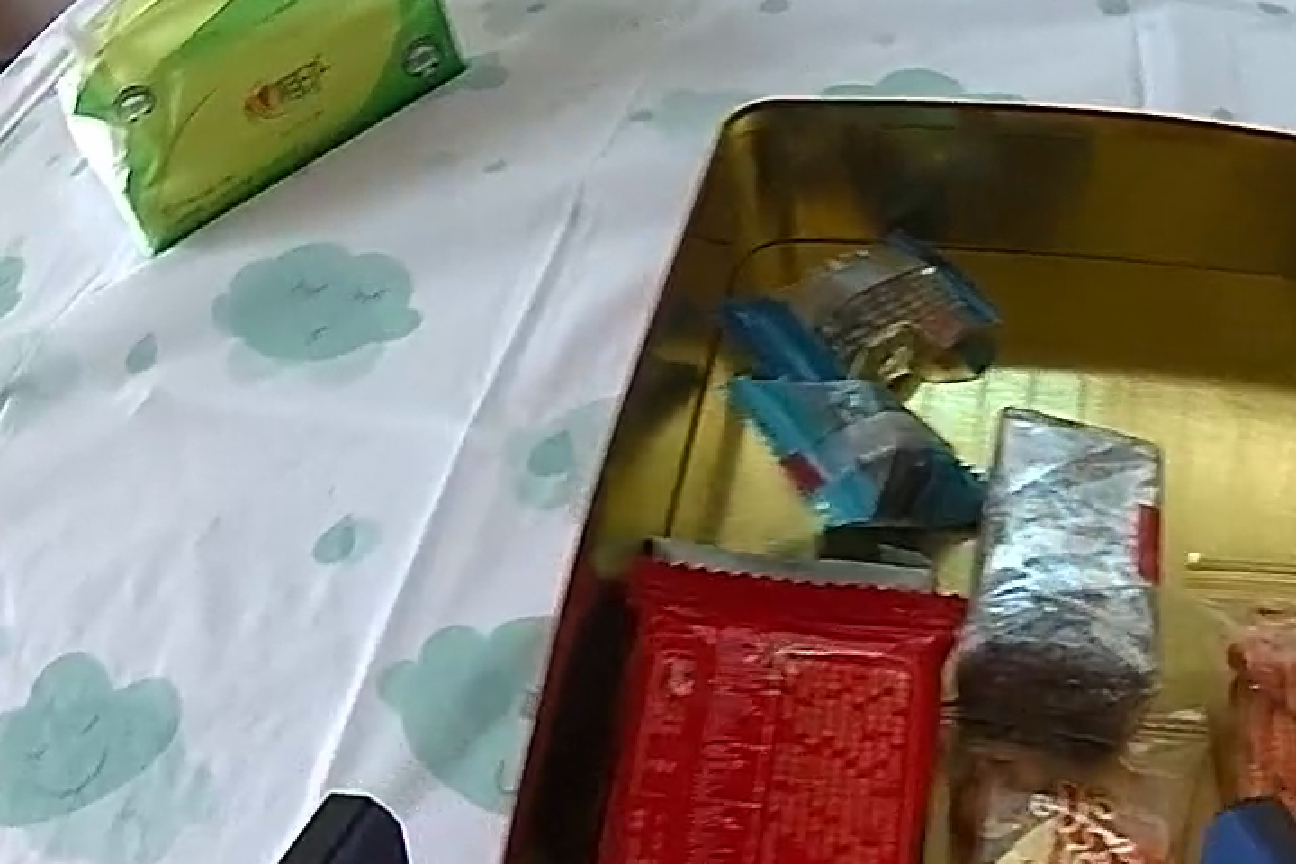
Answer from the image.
Between the green tissue pack at (272,78) and the dark silvery packet at (1064,584), which one is actually smaller? Format: JSON -> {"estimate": "dark silvery packet"}
Does the green tissue pack at (272,78) need to move down or up in the image so that it reaches the dark silvery packet at (1064,584)? Format: JSON -> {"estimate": "down"}
With the dark silvery packet at (1064,584) as the goal, is the required motion of the green tissue pack at (272,78) to the left or to the right in the image? Format: JSON -> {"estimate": "right"}
If the dark silvery packet at (1064,584) stays put, does the green tissue pack at (272,78) need a nudge closer to the camera or farther from the camera to meet it? Format: JSON -> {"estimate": "closer"}
